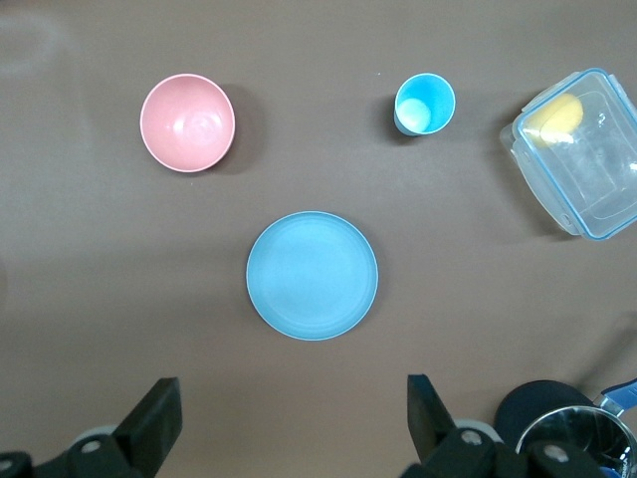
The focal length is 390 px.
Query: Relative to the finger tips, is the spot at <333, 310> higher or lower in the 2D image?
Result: Higher.
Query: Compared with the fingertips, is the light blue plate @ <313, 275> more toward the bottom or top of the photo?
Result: Top.
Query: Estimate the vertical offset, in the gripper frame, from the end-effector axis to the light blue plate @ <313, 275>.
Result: Down by 0.044 meters.
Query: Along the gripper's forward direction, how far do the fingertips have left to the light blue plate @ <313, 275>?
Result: 0.430 meters.
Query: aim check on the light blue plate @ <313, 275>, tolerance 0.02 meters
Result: No.
